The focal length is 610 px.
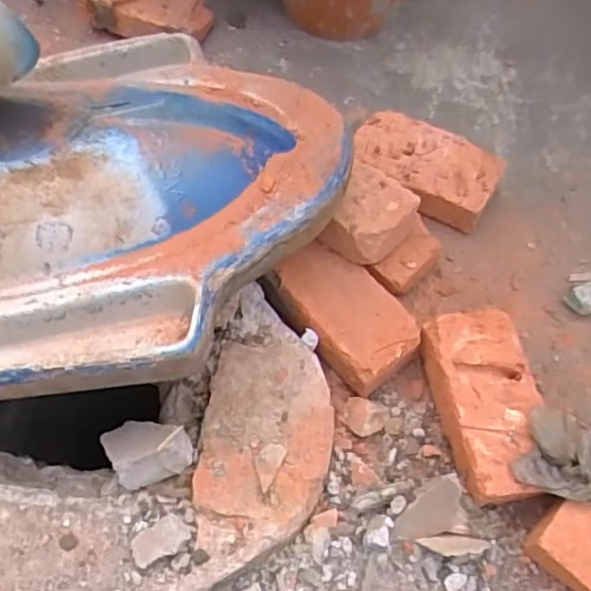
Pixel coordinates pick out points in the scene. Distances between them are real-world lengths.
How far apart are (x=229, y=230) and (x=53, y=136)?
0.503ft

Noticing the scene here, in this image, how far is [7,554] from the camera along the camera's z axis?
47.6cm

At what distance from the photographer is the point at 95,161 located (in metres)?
0.459

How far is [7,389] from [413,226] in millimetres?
388

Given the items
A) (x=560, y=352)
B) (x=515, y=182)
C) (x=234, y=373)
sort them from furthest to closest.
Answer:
(x=515, y=182)
(x=560, y=352)
(x=234, y=373)

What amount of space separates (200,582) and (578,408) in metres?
0.363

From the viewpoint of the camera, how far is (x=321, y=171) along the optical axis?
0.499m

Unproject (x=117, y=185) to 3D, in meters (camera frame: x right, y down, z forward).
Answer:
(-0.135, -0.083, 0.459)

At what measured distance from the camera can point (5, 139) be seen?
465 mm

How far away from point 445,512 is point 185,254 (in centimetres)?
28.6

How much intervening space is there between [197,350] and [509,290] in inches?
14.03

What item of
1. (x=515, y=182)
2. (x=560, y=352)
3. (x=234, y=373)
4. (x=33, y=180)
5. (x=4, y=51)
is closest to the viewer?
(x=4, y=51)

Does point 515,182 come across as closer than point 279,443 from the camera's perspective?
No

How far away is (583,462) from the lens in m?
0.478

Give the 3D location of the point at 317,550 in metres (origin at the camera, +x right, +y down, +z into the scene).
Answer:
(0.017, 0.204, 0.483)

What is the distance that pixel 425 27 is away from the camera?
0.843 m

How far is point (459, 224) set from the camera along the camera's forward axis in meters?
0.645

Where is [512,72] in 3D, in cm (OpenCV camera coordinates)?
(28.6, -29.3, 80.5)

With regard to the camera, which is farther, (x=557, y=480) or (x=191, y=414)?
(x=191, y=414)

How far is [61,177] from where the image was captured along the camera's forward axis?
0.454 metres

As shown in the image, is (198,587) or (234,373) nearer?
(198,587)

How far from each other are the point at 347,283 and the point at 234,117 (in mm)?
179

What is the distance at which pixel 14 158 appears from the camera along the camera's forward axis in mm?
456
